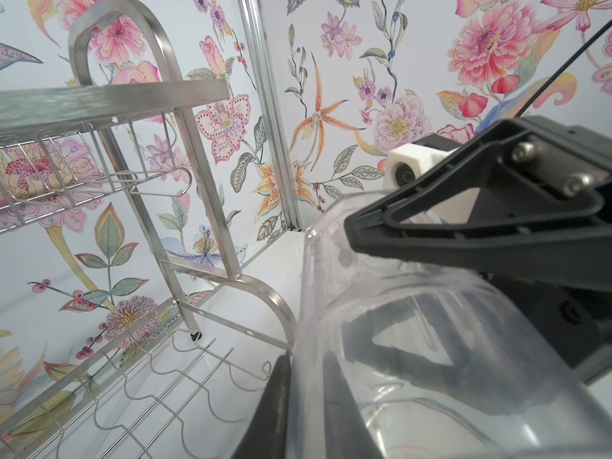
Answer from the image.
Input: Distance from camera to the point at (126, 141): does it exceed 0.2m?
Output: Yes
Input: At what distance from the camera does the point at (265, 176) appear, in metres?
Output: It's 0.725m away.
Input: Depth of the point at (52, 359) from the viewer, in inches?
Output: About 15.1in from the camera.
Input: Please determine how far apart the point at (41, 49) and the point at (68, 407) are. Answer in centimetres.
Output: 47.9cm or so.
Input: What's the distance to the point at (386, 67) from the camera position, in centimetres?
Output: Somewhere near 52.2cm.
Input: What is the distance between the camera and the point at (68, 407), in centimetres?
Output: 39.0cm or so.
